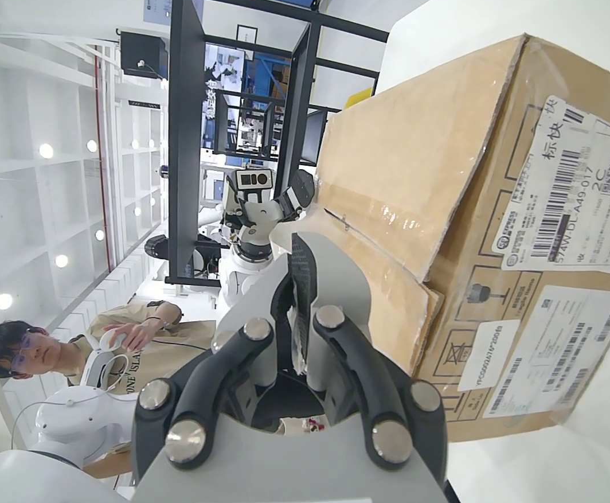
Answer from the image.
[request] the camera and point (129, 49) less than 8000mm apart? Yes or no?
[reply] Yes.
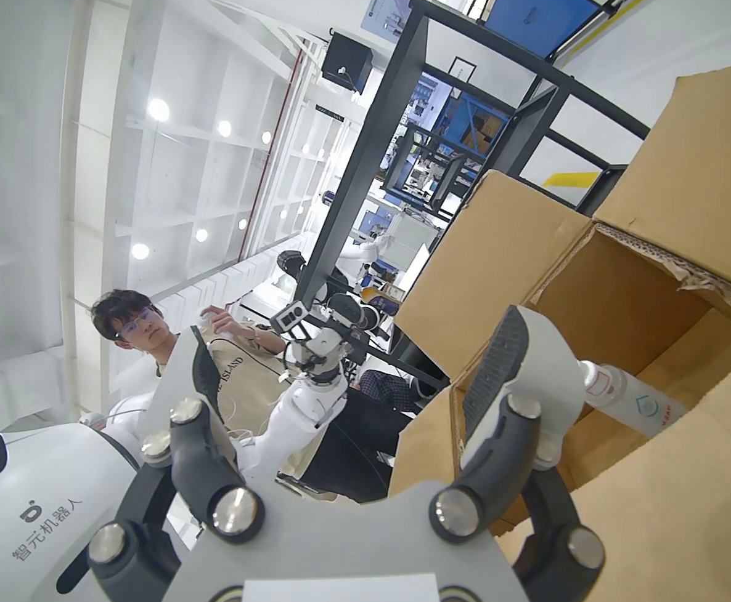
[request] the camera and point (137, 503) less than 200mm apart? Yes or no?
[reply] Yes.
